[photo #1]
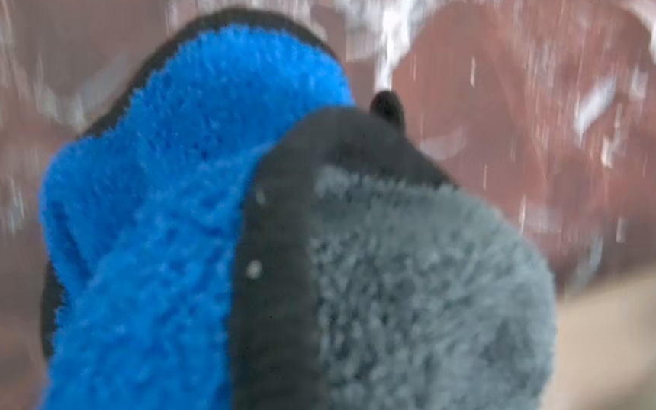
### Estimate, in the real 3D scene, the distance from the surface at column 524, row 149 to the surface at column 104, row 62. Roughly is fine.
Around 22 centimetres.

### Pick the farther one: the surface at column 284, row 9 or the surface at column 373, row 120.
The surface at column 284, row 9.

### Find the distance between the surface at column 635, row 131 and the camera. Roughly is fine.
Around 31 centimetres.

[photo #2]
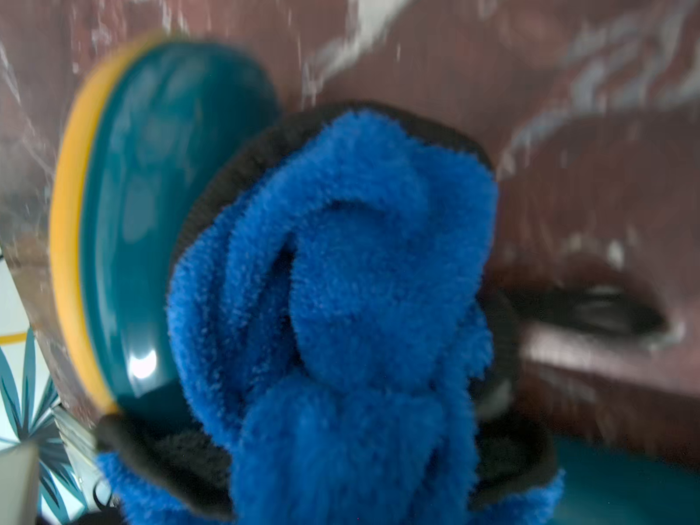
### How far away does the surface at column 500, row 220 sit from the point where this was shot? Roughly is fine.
Around 10 centimetres.

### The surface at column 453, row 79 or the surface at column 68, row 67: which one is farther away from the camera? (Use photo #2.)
The surface at column 68, row 67.

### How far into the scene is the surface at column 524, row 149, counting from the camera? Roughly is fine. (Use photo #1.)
Around 29 centimetres.

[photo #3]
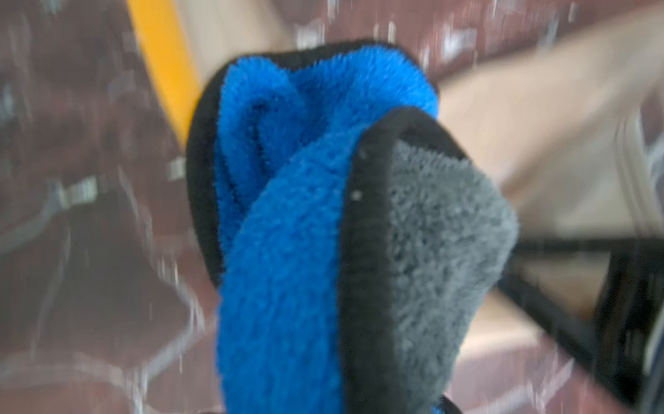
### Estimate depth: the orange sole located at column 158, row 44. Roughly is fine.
Around 16 centimetres.

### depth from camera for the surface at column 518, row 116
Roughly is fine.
Around 18 centimetres.

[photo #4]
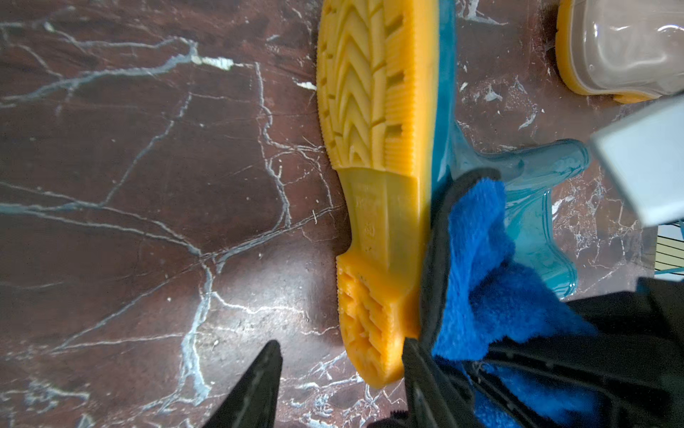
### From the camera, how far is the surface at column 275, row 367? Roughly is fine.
Around 9 centimetres.

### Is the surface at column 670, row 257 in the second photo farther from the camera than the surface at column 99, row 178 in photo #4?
No.

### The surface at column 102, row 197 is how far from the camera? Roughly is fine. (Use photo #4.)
Around 12 centimetres.

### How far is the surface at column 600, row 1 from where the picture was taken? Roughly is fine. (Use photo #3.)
Around 19 centimetres.

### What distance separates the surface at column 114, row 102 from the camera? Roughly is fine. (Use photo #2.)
Around 6 centimetres.

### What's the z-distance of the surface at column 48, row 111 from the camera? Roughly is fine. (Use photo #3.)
Around 16 centimetres.

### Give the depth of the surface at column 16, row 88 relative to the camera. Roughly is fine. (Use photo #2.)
Around 22 centimetres.

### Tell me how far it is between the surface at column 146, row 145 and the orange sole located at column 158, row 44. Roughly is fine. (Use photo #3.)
Around 5 centimetres.

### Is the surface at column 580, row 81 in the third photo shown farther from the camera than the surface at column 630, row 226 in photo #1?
No.

